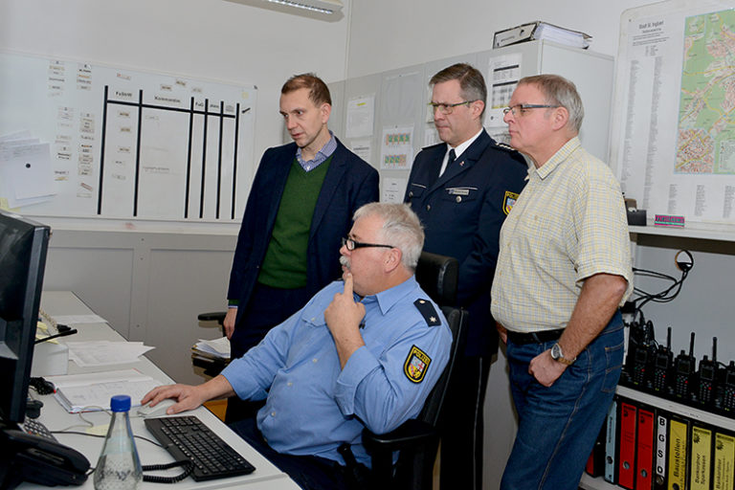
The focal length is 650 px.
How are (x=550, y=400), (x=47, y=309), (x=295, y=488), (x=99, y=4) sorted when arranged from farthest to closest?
(x=99, y=4) > (x=47, y=309) > (x=550, y=400) > (x=295, y=488)

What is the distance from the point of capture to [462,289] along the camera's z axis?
2.33 m

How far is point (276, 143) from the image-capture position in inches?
161

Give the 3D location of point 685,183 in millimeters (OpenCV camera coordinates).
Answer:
(1138, -221, 2330)

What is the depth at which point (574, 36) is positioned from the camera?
103 inches

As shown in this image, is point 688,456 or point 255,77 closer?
point 688,456

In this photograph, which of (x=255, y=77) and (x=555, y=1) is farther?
(x=255, y=77)

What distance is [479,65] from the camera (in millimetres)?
2781

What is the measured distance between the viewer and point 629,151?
2523 mm

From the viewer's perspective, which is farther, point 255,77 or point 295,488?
point 255,77

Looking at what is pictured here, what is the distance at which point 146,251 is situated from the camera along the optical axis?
11.9ft

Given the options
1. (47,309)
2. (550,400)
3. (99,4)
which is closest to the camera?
(550,400)

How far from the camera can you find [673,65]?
238cm

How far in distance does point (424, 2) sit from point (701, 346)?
243cm

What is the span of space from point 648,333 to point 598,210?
2.62ft

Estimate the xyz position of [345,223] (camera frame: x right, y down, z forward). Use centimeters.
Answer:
(-8, -8, 256)

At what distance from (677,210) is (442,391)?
4.00ft

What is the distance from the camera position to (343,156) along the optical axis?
262 centimetres

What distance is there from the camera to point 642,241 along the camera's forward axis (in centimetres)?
258

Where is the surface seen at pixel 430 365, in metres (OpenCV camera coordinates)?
(0.16, 0.30, 1.64)

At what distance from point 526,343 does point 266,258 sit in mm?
1108

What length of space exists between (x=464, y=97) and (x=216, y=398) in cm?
142

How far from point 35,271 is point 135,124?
2760 millimetres
